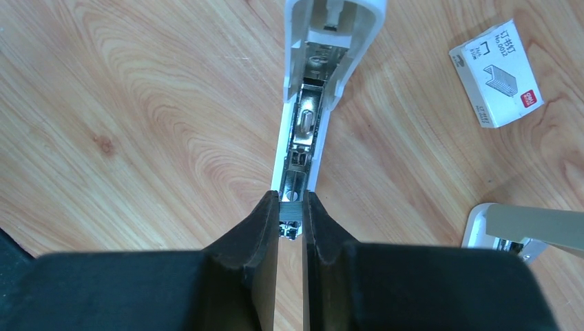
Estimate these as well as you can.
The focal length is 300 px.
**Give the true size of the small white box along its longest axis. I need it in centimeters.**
Roughly 5.4 centimeters.

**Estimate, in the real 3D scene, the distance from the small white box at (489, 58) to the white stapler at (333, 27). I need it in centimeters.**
Roughly 13.5 centimeters.

